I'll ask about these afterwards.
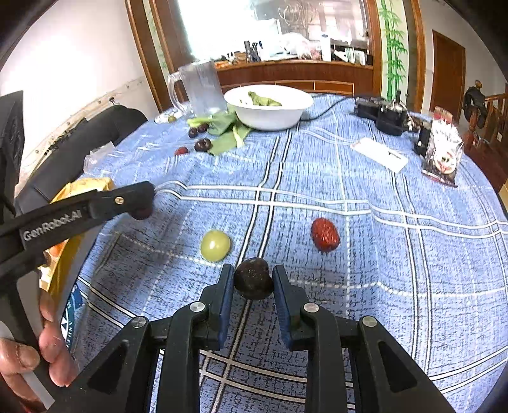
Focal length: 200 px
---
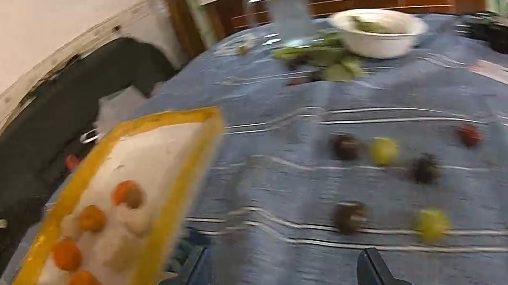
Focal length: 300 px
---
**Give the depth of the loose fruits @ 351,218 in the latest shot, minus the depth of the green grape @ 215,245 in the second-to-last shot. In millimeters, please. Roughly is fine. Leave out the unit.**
60

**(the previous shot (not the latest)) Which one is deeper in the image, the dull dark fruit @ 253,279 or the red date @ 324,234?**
red date

